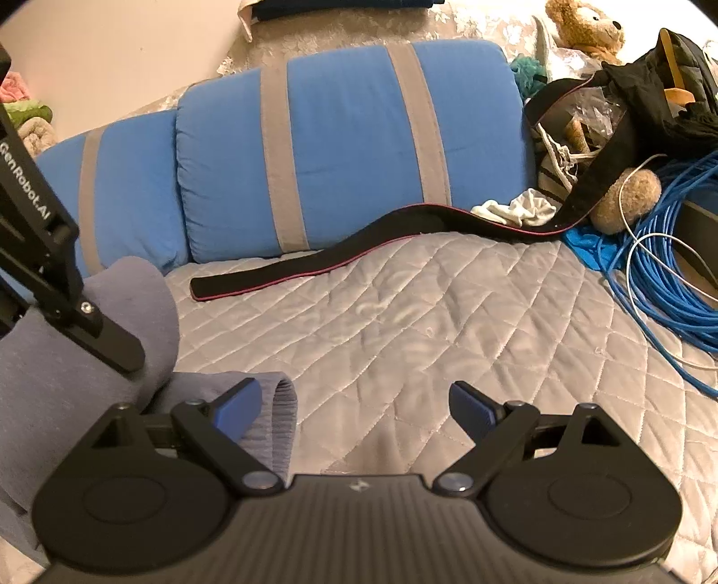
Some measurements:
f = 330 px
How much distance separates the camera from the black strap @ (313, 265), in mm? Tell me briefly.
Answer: 439 mm, roughly.
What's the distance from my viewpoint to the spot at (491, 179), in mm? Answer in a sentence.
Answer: It's 451 mm away.
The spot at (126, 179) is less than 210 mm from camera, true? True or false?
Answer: False.
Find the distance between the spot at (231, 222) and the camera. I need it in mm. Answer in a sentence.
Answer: Its depth is about 477 mm.
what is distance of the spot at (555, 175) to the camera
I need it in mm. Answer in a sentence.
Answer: I'd estimate 429 mm.
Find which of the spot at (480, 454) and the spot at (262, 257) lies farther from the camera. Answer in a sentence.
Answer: That would be the spot at (262, 257).
